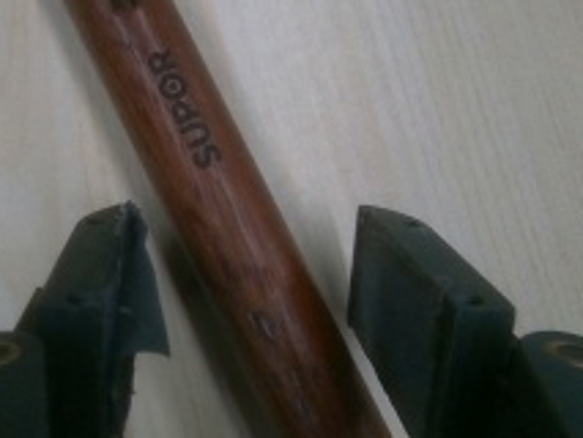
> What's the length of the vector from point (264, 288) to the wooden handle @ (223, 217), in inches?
0.5
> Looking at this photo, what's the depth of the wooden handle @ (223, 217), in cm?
9.9
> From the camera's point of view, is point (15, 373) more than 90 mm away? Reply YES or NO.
NO.
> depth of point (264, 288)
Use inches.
3.9
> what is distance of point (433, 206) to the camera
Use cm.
12.6
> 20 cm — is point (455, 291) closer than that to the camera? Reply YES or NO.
YES.
